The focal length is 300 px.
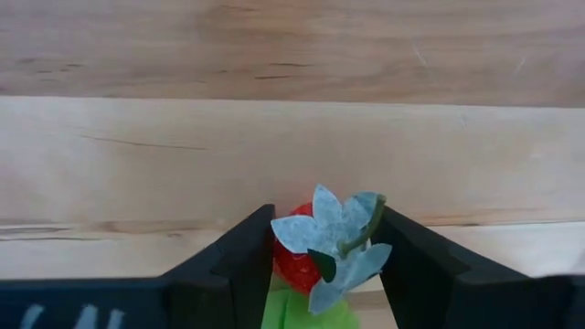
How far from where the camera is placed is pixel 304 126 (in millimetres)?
97

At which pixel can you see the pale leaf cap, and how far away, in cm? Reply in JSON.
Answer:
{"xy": [366, 219], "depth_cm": 9.0}

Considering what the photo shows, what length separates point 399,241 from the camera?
8.0cm

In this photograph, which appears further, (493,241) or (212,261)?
(493,241)

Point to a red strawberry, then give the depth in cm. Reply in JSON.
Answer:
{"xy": [294, 259], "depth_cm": 9.0}

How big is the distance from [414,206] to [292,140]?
0.058m

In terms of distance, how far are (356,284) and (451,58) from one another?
0.251ft

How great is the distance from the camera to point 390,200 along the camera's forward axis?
11.6cm

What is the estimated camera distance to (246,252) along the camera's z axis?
0.226ft

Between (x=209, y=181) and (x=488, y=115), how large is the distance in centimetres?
10.1

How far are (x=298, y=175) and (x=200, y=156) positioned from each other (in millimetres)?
34

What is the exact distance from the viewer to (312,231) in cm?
8.8

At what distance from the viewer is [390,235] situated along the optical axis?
0.085 m

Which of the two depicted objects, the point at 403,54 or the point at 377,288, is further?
the point at 377,288

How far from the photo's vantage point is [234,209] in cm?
10.8

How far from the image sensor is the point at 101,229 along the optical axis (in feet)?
0.343

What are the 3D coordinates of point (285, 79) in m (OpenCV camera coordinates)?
(-0.004, -0.026, 0.090)

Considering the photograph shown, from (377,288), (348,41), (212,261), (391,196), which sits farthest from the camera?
(377,288)

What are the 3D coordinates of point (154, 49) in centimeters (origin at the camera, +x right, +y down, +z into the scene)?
(-4.0, -3.2, 8.1)
